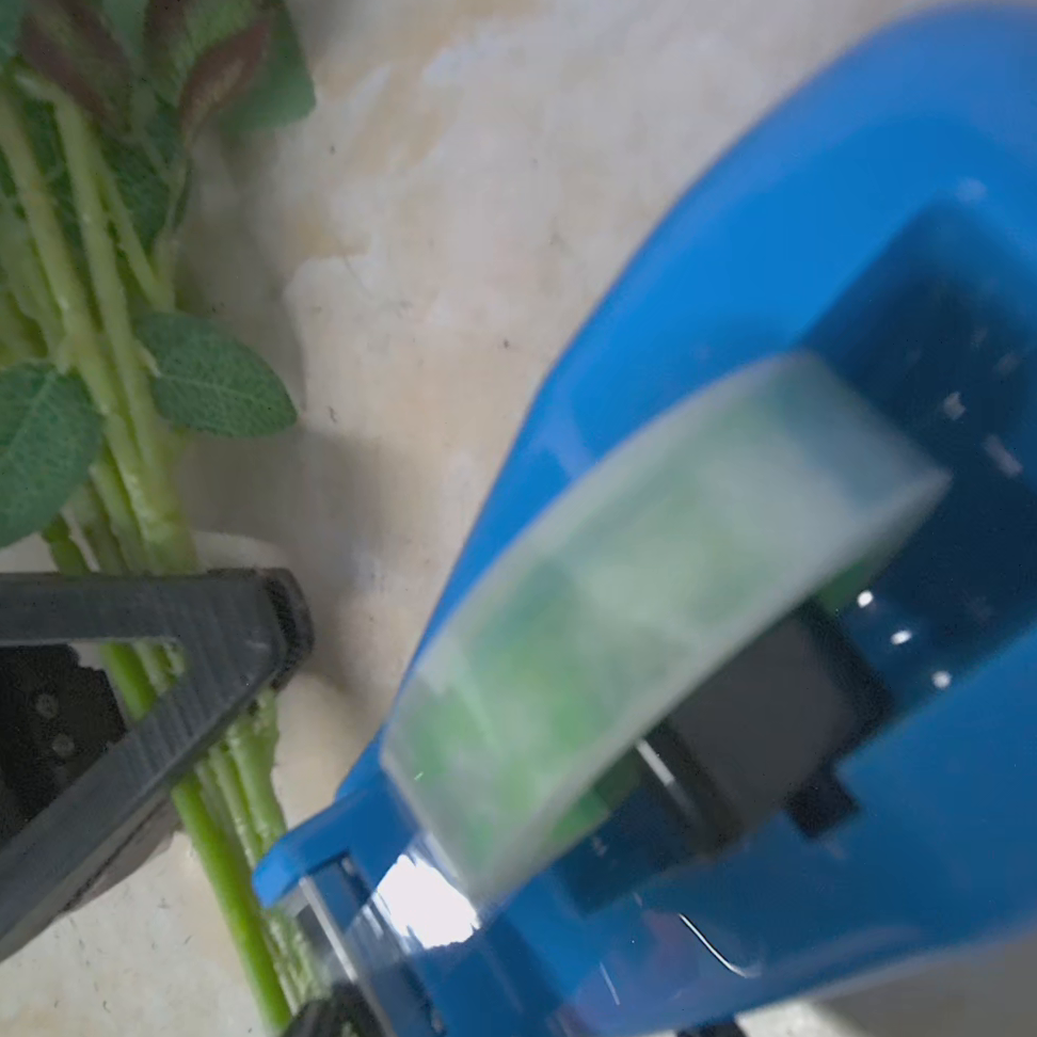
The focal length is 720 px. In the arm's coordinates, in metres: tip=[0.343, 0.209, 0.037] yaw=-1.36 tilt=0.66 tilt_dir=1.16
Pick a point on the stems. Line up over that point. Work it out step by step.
Stems: at (101, 364)
Where the gripper would land: (521, 990)
Offset right in the image: about -0.078 m
Offset up in the image: about 0.081 m
Image right, in the arm's axes = (cos(yaw), sin(yaw)) = (cos(-1.36), sin(-1.36)) = (0.209, -0.978)
Image up, in the arm's axes = (-sin(yaw), cos(yaw)) = (0.978, 0.209)
Move = offset right * image right + offset up * image up = -0.078 * (0.209, -0.978) + 0.081 * (0.978, 0.209) = (0.063, 0.093) m
New position = tip + move = (0.343, 0.209) + (0.063, 0.093) = (0.406, 0.302) m
Length of the move = sqrt(0.063^2 + 0.093^2) = 0.112 m
Already lined up (within 0.02 m)? 0.112 >= 0.02, so no
